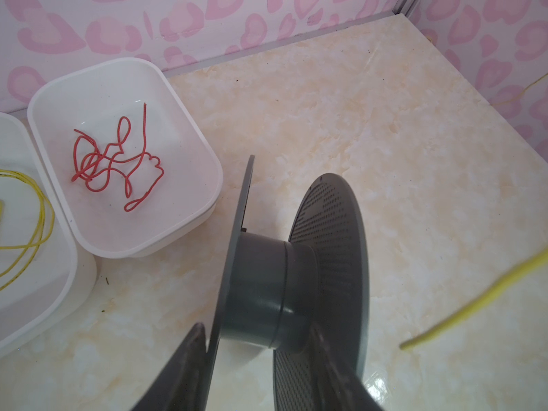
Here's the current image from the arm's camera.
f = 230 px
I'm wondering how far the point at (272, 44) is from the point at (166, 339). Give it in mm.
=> 505
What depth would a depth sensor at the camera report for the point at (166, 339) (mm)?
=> 252
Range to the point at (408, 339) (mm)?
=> 305
